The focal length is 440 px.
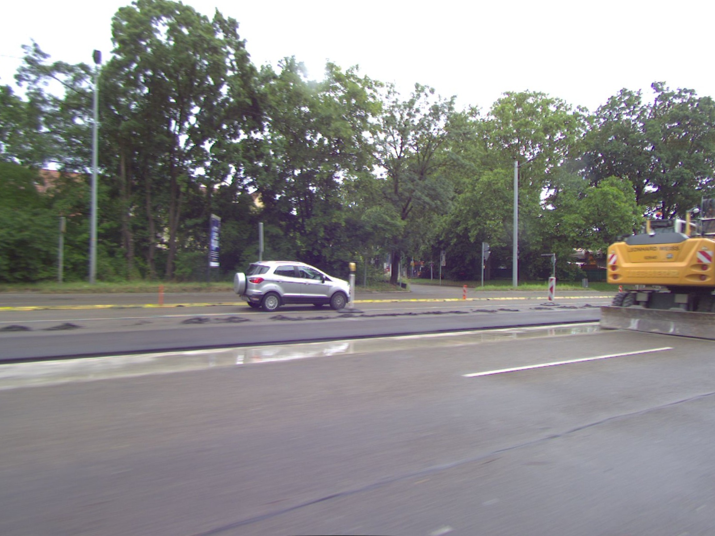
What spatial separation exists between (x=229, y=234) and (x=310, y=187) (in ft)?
20.8

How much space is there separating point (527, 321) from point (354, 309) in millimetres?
5361

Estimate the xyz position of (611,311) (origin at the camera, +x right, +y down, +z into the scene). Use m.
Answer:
(7.27, 1.22, 12.83)

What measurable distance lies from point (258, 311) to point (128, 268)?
1248 cm

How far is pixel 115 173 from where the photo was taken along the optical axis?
26.7 meters

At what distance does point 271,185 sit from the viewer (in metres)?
28.8

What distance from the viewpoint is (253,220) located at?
3078 cm

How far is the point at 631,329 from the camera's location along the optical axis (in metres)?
11.7

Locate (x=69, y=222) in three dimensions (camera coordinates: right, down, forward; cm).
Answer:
(-1495, -225, 2233)

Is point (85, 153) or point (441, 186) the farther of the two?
point (441, 186)

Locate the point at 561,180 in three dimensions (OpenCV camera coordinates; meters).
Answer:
(22.80, -9.39, 50.17)

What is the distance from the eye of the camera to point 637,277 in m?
12.0

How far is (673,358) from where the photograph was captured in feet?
26.0

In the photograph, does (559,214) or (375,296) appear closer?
(375,296)

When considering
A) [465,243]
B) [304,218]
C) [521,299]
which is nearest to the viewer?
[521,299]

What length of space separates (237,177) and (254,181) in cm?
120

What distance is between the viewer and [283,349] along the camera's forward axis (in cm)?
1437

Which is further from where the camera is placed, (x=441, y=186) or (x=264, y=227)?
(x=441, y=186)

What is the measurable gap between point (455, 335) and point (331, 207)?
56.8 ft

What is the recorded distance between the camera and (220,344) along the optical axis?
328 inches

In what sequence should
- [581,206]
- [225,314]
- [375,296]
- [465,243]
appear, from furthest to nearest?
[465,243] > [581,206] > [375,296] > [225,314]

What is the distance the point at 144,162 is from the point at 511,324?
67.4 feet

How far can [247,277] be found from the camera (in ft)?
45.5
